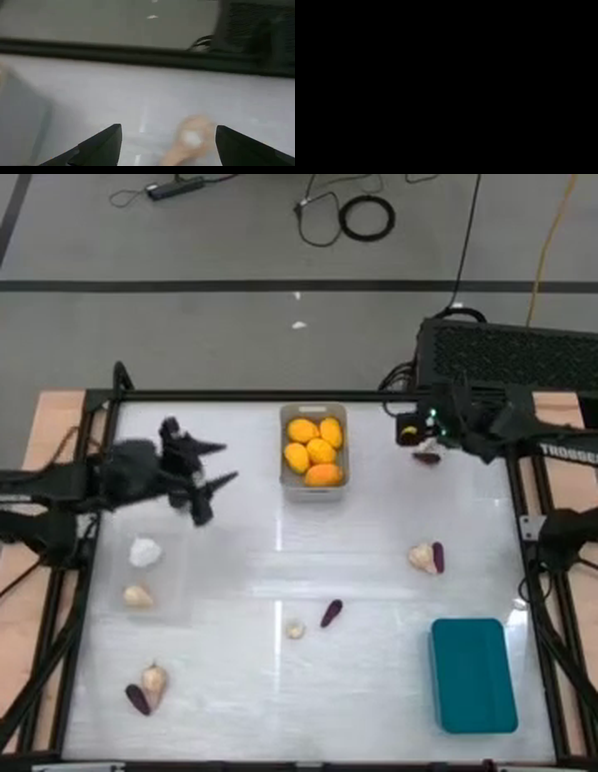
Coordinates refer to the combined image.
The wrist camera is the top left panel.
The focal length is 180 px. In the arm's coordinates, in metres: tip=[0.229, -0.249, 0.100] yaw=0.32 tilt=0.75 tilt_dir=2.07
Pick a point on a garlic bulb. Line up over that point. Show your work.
Garlic bulb: at (191, 138)
Spot straight below the gripper: (178, 146)
Gap right in the picture ≈ 0.014 m
Gap up in the picture ≈ 0.007 m
Picture right, in the arm's axes = (cos(yaw), sin(yaw)) = (cos(0.32), sin(0.32)) = (0.949, 0.315)
Picture up, in the arm's axes = (-sin(yaw), cos(yaw)) = (-0.315, 0.949)
Move = gap right * picture right + gap up * picture up = 0.014 * (0.949, 0.315) + 0.007 * (-0.315, 0.949) = (0.011, 0.011) m
New position = tip + move = (0.229, -0.249) + (0.011, 0.011) = (0.240, -0.238) m
Length of the move = sqrt(0.011^2 + 0.011^2) = 0.016 m
Lined up before moving (within 0.02 m)? 0.016 < 0.02, so yes
